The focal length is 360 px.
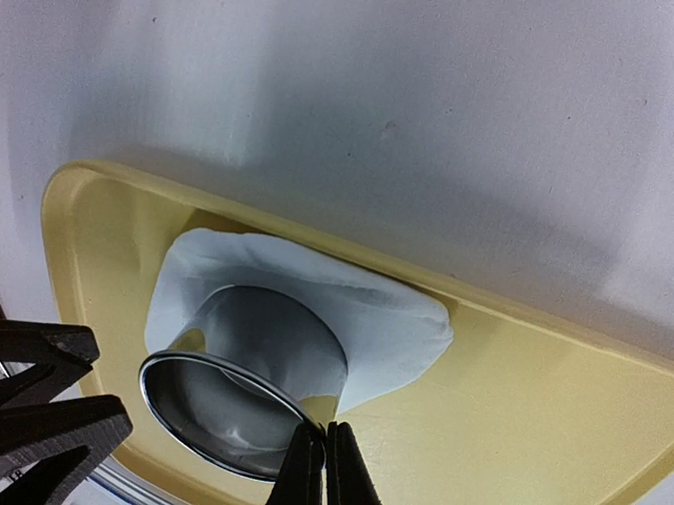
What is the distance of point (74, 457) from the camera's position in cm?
7.7

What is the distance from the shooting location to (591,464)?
0.128 meters

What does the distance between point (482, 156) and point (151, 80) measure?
103mm

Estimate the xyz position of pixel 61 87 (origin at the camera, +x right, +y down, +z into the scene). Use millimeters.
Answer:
(-106, -59, 94)

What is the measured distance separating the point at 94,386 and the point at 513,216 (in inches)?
8.50

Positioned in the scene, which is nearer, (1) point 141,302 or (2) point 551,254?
(2) point 551,254

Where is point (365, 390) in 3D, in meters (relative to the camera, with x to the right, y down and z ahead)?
(0.008, 0.053, 0.120)

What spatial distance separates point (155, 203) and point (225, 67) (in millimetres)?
51

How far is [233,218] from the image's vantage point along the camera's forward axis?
0.340 feet

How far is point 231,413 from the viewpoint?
10.8cm

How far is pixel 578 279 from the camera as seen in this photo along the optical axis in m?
0.100

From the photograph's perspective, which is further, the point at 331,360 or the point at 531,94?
the point at 331,360

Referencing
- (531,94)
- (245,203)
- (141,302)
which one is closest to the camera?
(531,94)

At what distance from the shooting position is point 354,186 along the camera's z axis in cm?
9.8

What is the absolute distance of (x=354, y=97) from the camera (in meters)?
0.089

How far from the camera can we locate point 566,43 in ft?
0.249

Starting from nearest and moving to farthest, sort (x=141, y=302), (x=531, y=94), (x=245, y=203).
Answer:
(x=531, y=94) < (x=245, y=203) < (x=141, y=302)

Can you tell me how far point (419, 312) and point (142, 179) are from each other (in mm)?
99

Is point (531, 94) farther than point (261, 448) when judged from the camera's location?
No

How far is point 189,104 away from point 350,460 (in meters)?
0.105

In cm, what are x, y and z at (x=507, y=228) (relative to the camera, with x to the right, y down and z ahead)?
(4.8, -0.4, 9.7)

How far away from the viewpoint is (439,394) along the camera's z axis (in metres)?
0.119

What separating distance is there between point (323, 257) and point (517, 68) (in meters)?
0.077
